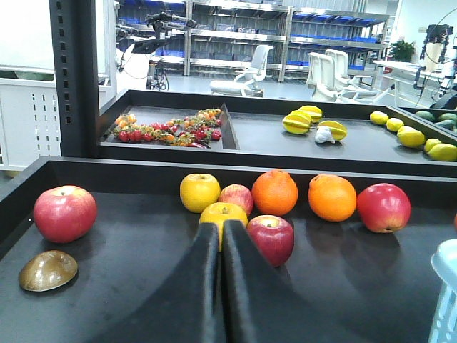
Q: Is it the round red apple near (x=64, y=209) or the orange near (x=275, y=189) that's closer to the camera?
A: The round red apple.
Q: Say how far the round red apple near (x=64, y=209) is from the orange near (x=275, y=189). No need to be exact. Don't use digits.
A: Fifteen inches.
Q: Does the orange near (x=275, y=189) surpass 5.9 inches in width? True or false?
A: False.
